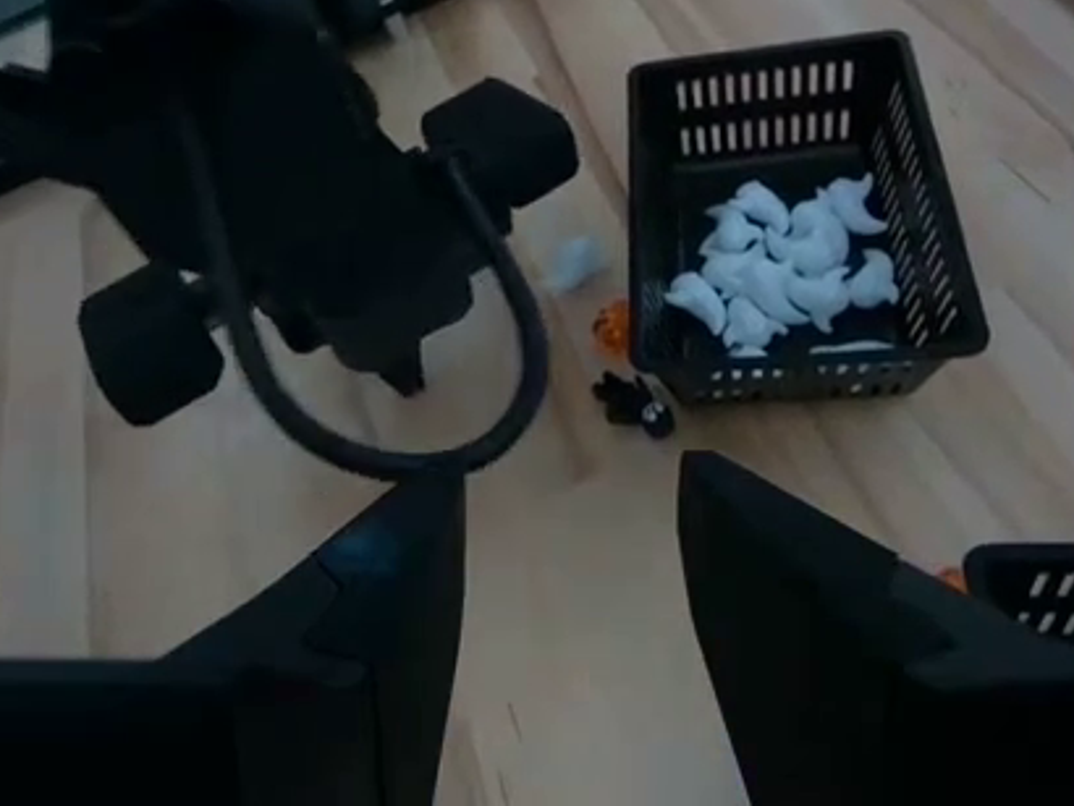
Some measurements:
A straight line from the basket at pixel (x=789, y=116) to the white ghost at pixel (x=690, y=294) would be 9.9 centimetres long.
The breadth of the basket at pixel (x=789, y=116) is about 11.0 centimetres.
The z-distance from the camera to the basket at pixel (x=789, y=116) is 37.7 centimetres.
